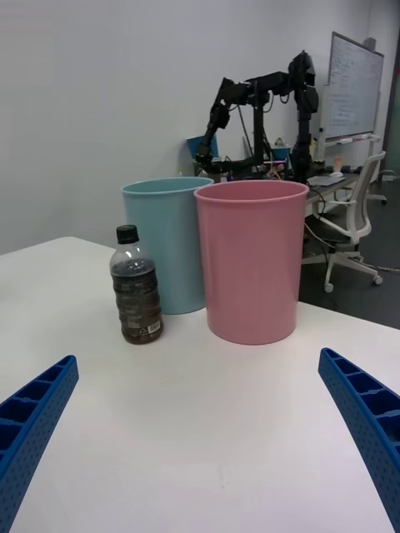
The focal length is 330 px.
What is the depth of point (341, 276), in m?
2.569
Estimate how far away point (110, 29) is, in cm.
160.6
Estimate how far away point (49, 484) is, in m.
0.315
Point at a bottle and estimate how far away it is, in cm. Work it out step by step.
Pixel: (137, 285)
Opposite edges: (124, 225), (146, 343)
Size in the image = √((146 − 124)² + (343 − 225)²) = 120 px
Real size ≈ 18.7 cm
Distance from the camera = focal length × real size / size in the image = 330 × 18.7 / 120 = 51.4 cm
